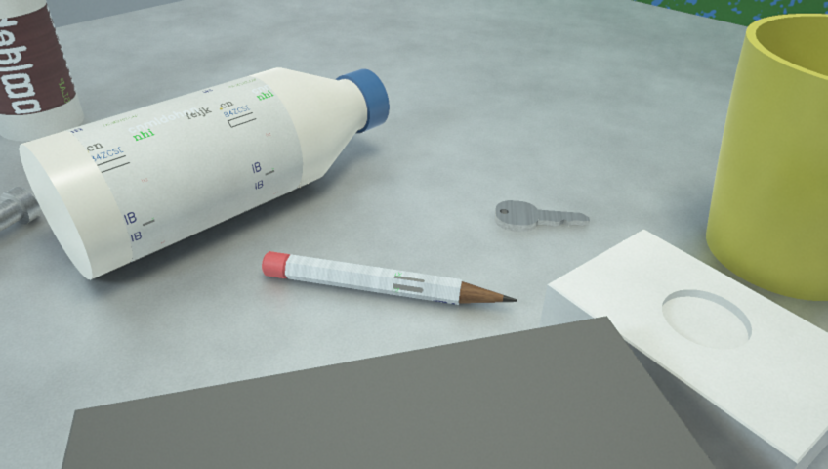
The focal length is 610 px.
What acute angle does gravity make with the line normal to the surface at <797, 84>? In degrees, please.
85 deg
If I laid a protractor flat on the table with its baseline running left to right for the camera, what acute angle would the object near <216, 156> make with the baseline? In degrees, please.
45 deg
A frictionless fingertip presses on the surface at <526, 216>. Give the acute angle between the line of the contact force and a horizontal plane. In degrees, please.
90 deg
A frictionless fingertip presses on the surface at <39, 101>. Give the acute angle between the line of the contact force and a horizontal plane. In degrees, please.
0 deg
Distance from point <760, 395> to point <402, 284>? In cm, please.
12.0 cm
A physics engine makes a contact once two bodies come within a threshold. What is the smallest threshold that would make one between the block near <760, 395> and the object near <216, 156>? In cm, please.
12.6 cm
